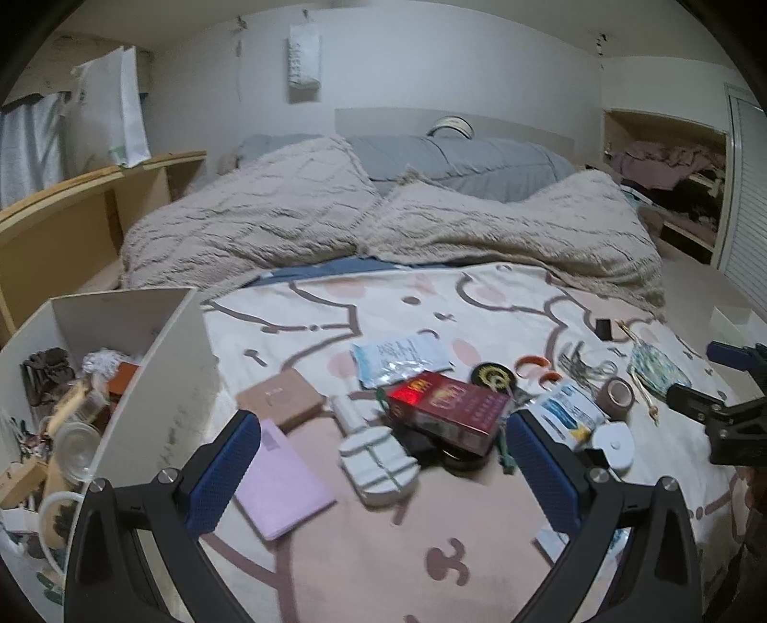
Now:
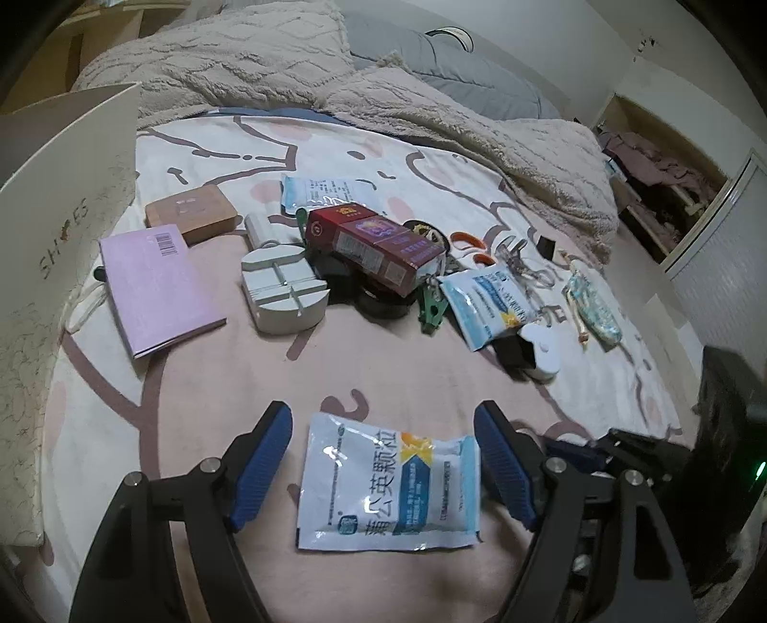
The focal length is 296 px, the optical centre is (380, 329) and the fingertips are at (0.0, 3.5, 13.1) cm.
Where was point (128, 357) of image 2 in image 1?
[257, 535]
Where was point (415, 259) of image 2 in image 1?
[486, 423]
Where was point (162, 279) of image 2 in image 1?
[274, 473]
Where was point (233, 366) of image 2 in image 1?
[350, 536]
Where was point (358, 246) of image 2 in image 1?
[435, 421]
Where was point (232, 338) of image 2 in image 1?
[344, 513]
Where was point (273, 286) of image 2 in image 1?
[371, 469]
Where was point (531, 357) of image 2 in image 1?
[603, 461]
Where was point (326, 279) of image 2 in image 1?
[415, 455]
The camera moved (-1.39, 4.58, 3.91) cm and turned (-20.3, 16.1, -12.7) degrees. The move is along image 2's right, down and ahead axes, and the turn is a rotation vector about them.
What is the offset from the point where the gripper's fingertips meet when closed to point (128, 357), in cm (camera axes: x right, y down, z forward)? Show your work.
Same point in image 1: (257, 535)
Lens distortion: too large to triangulate
Depth by eye ≈ 12.2 cm
Right of the camera ≈ -14.3 cm
Down from the camera ≈ 1.6 cm
Offset = (right, down, depth) - fingertips = (-14.3, 1.6, 12.2) - (0.0, 3.5, 13.1) = (-14.3, -1.9, -0.9) cm
Between the fingers? no
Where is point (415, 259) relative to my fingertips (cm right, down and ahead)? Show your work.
Same point in image 1: (486, 423)
Lens distortion: too large to triangulate
Depth by eye ≈ 18.0 cm
Right of the camera = (x - centre x) * depth / focal length = (415 - 380) * 18.0 / 296 = 2.1 cm
Down from the camera = (y - centre y) * depth / focal length = (259 - 329) * 18.0 / 296 = -4.3 cm
Offset = (right, down, depth) - fingertips = (2.1, -4.3, 18.0) - (0.0, 3.5, 13.1) = (2.1, -7.8, 4.9) cm
Between the fingers? no
